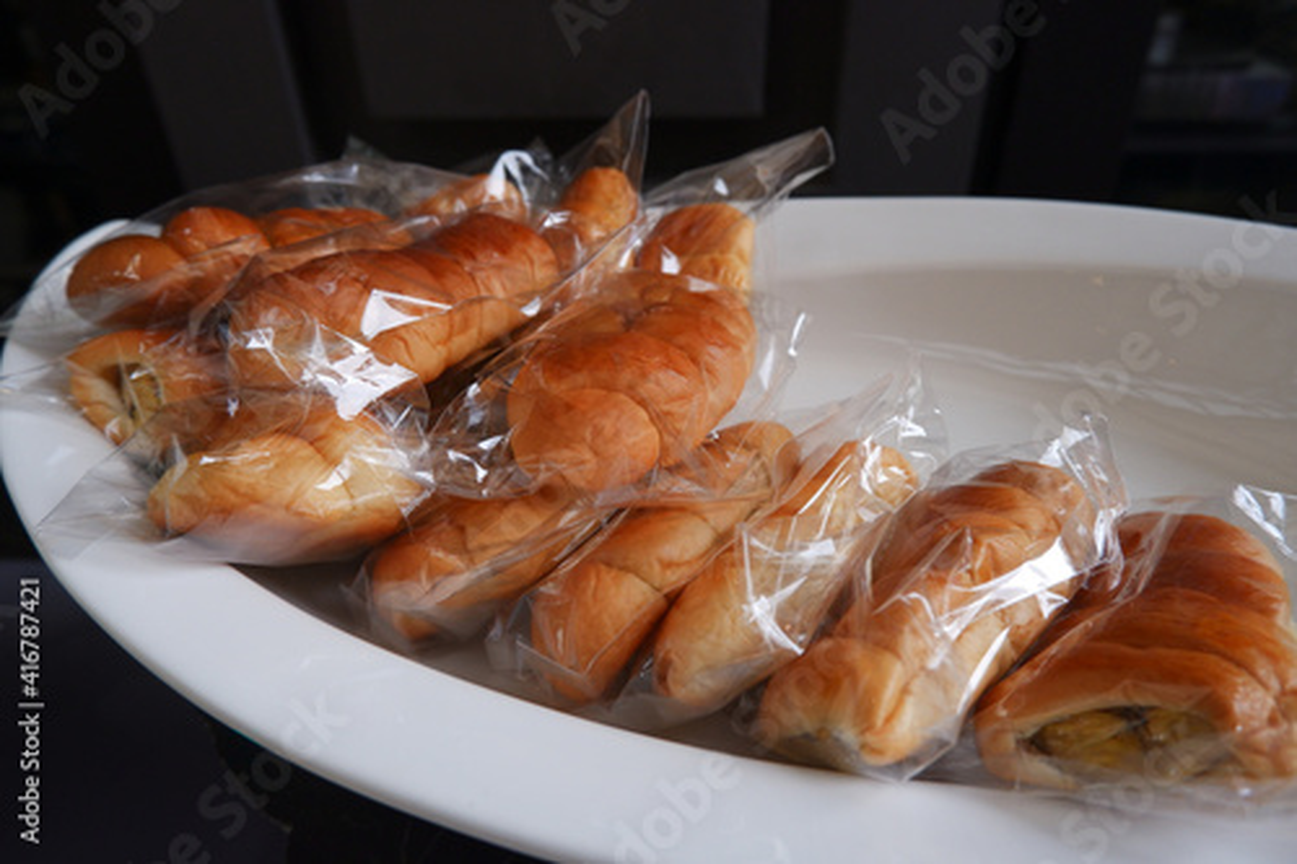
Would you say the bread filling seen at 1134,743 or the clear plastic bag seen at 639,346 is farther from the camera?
the clear plastic bag
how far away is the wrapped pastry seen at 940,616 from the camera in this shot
0.314 metres
